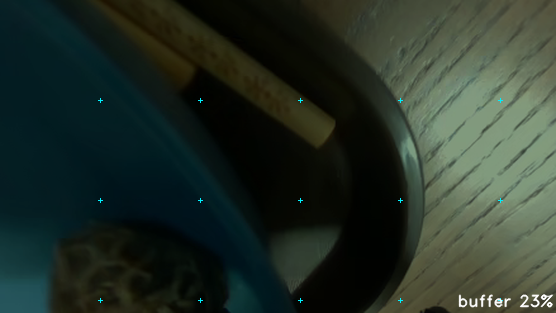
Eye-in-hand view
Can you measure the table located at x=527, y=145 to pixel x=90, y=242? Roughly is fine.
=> Roughly 10 cm in a straight line.
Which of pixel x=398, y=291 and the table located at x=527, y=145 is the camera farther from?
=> Looks like pixel x=398, y=291.
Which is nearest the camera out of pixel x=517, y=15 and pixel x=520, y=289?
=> It's pixel x=517, y=15.
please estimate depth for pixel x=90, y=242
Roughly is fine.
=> Roughly 9 cm from the viewpoint.
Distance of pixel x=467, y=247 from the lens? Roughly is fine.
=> Approximately 11 cm.
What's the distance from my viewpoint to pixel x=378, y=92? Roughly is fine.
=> It's 9 cm away.
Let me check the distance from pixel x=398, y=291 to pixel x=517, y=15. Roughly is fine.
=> They're about 8 cm apart.
